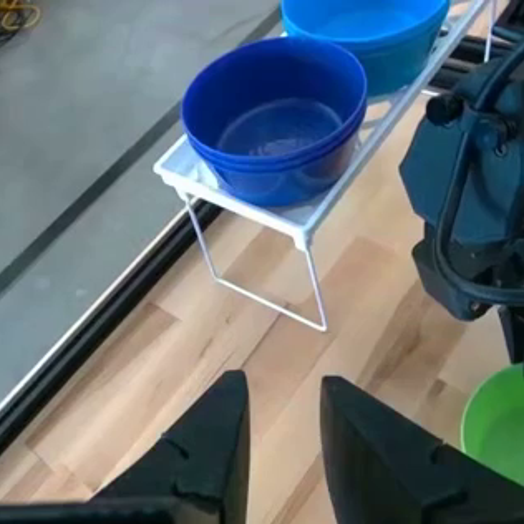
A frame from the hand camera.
<question>What gripper opening do I need for the blue bowl located at (277, 98)? A rough figure will do.</question>
<answer>A gripper closing on the blue bowl located at (277, 98) needs an opening of about 12 cm.</answer>
<question>Can you tell how far the rack located at (181, 168) is from the camera? A rough figure will do.</question>
<answer>The distance between the lens and the rack located at (181, 168) is 40 cm.</answer>
<question>Could you estimate how far the blue bowl located at (277, 98) is from the camera? A rough figure will do.</question>
<answer>The blue bowl located at (277, 98) appears at a camera distance of 40 cm.</answer>
